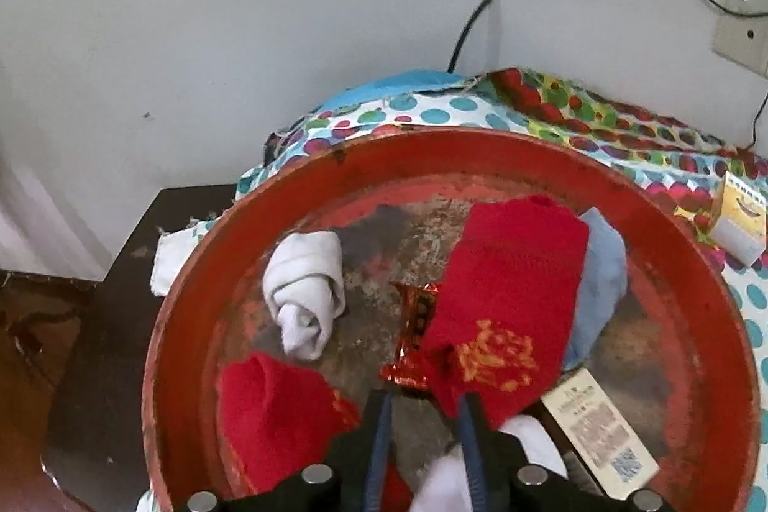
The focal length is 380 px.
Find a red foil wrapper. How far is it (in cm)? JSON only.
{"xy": [417, 300], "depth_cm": 19.0}
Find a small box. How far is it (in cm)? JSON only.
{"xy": [739, 227], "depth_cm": 22.0}
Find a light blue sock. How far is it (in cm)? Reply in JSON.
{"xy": [604, 272], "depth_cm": 17.7}
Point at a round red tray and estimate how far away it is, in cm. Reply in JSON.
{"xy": [673, 362], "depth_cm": 19.0}
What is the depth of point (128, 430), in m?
0.30
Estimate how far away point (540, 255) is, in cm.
14.9
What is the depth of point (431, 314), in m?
0.19
